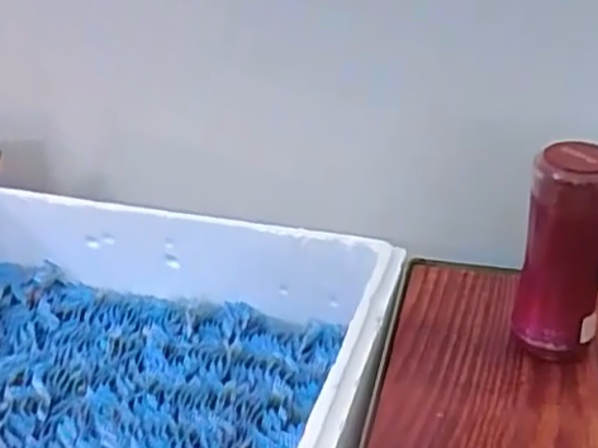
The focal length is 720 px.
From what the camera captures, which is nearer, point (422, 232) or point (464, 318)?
point (464, 318)

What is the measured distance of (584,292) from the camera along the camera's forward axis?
584 mm

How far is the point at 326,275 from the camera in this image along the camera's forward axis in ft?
2.650

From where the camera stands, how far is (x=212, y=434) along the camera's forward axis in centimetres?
69.6

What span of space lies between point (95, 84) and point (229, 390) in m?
0.447

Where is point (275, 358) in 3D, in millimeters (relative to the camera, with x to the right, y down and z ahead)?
(-26, 149, 798)

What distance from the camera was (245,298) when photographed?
87.2cm

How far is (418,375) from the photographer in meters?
0.636

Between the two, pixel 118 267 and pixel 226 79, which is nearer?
pixel 226 79

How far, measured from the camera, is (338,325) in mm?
837

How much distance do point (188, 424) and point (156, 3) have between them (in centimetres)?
43.2

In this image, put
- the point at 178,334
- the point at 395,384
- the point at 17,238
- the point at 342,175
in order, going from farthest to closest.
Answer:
the point at 342,175, the point at 17,238, the point at 178,334, the point at 395,384

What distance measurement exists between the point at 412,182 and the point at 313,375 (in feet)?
1.370

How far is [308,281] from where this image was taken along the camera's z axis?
0.825 metres

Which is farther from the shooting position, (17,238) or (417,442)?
(17,238)

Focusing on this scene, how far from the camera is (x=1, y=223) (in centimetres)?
92.9

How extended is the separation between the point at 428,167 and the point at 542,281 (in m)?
0.491

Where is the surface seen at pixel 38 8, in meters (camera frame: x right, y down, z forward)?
(-0.335, -0.278, 0.939)

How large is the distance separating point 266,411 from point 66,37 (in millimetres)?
544

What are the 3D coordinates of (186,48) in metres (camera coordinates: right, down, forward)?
(-0.116, -0.182, 0.752)

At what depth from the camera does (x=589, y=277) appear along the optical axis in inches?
22.69

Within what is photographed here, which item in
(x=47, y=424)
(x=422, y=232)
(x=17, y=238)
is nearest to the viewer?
(x=47, y=424)

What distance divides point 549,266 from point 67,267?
608mm
